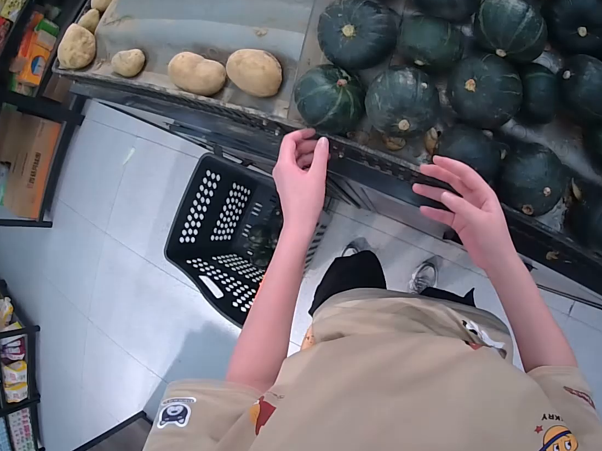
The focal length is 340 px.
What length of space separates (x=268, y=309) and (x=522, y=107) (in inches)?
15.47

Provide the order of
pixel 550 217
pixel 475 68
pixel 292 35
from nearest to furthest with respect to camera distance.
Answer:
1. pixel 475 68
2. pixel 550 217
3. pixel 292 35

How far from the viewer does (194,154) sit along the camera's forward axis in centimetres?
175.2

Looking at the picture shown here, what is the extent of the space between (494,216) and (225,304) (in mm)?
763

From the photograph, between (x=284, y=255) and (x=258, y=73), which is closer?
(x=284, y=255)

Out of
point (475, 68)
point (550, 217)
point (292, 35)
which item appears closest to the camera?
point (475, 68)

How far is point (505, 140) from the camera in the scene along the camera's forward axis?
1.294ft

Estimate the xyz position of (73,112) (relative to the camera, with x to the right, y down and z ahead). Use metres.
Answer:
(-1.807, -0.911, 2.102)

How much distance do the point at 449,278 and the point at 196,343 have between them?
1.291 meters

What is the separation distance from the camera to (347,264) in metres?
0.843

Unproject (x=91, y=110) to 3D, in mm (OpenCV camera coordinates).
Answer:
(-1589, -882, 2079)

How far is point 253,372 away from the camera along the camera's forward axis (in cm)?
36.9

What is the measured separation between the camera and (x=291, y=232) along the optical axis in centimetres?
38.5

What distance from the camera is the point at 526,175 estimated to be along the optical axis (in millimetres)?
340

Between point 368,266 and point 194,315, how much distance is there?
3.660ft

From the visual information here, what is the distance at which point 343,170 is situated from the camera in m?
0.532

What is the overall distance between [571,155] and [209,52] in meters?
0.614

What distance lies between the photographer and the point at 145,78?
0.610m

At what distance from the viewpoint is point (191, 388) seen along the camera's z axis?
339mm

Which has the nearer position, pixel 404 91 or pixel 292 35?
pixel 404 91

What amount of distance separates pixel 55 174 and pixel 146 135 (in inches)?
41.38

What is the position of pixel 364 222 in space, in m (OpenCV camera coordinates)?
(0.270, -0.013, 1.414)
